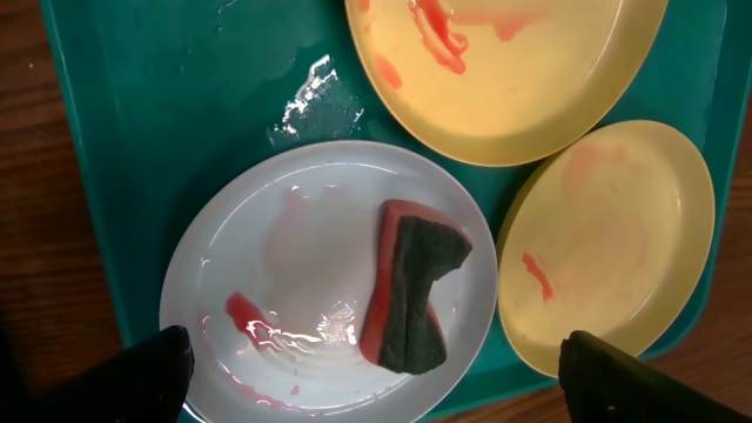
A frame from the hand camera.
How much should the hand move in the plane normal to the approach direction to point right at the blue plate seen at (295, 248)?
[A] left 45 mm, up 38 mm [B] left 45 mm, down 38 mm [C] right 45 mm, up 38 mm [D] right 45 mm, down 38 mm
B
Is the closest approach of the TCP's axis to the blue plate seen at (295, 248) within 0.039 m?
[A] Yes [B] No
B
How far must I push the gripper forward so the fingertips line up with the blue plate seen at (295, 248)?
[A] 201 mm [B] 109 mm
B
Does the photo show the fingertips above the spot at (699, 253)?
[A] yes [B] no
B
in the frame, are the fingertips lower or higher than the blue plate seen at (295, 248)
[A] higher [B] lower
B
